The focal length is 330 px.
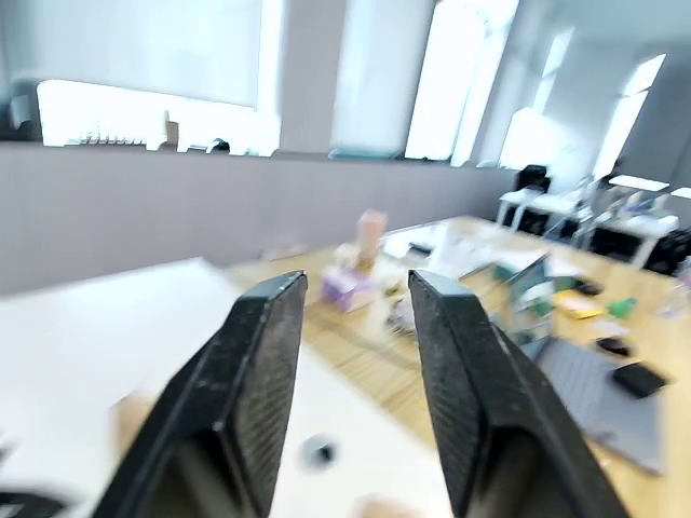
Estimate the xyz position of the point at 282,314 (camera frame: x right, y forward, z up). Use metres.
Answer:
(-0.016, 0.076, -0.010)

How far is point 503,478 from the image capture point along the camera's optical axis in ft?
0.177

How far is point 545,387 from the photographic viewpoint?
0.057m

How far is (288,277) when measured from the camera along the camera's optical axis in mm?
89

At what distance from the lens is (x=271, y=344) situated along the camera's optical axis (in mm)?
69

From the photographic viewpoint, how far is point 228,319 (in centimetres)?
6.9

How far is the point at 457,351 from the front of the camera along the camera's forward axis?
2.43 inches

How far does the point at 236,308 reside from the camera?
72 millimetres

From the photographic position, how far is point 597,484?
0.146ft

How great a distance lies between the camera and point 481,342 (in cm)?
6.2

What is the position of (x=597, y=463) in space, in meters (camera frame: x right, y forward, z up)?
(0.036, 0.048, -0.028)
